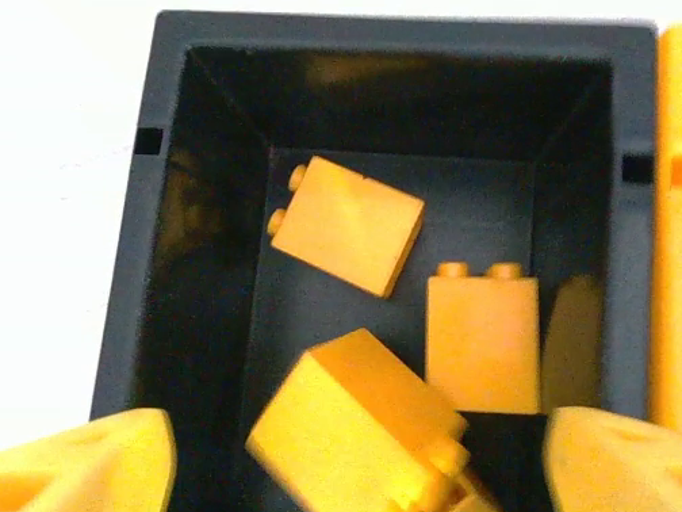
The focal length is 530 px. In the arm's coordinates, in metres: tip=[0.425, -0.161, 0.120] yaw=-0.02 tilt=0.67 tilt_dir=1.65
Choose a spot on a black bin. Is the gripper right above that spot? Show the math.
Black bin: pixel (403, 31)
Where the gripper would land: (370, 411)
Gap right in the image: about 0.010 m
Gap up in the image: about 0.089 m
Image right, in the arm's axes = (cos(yaw), sin(yaw)) = (cos(-0.02), sin(-0.02)) = (1.000, -0.020)
Image up, in the arm's axes = (-sin(yaw), cos(yaw)) = (0.020, 1.000)
Move = gap right * image right + gap up * image up = 0.010 * (1.000, -0.020) + 0.089 * (0.020, 1.000) = (0.012, 0.089) m
Target = tip + move = (0.425, -0.161) + (0.012, 0.089) = (0.437, -0.072) m
Distance to move = sqrt(0.012^2 + 0.089^2) = 0.090 m
Lined up (within 0.02 m)? 0.090 >= 0.02, so no
